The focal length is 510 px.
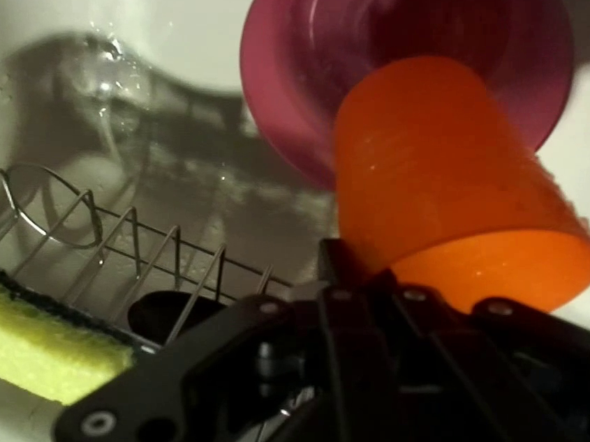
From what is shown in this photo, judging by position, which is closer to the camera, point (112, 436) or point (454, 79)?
point (112, 436)

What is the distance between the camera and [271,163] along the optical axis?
0.972 feet

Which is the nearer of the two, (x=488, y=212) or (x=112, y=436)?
(x=112, y=436)

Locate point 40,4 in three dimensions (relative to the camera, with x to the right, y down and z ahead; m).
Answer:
(-0.126, -0.108, 0.245)

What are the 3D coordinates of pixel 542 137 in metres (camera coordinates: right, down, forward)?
(0.090, -0.030, 0.195)

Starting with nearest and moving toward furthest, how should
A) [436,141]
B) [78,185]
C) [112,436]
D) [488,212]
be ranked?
[112,436], [488,212], [436,141], [78,185]

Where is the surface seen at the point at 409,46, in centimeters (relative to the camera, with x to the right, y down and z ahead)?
(4.9, -7.5, 22.4)

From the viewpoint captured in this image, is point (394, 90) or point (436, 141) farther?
point (394, 90)

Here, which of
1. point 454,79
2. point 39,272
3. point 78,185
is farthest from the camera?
point 78,185

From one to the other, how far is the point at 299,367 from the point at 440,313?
0.117 feet

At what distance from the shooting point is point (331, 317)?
0.380 ft

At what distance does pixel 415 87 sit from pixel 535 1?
4.9 centimetres

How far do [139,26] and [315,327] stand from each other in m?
0.204

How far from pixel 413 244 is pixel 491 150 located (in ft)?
0.128

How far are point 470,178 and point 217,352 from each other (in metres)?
0.086

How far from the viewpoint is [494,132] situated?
0.161 meters

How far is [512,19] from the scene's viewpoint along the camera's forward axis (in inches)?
7.76

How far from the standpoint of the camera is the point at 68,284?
269 mm

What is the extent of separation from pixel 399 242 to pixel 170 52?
0.181 m

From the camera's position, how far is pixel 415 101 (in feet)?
0.566

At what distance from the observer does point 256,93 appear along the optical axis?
0.705 feet

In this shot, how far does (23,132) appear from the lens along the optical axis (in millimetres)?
279

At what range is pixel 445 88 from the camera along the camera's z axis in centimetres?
17.6
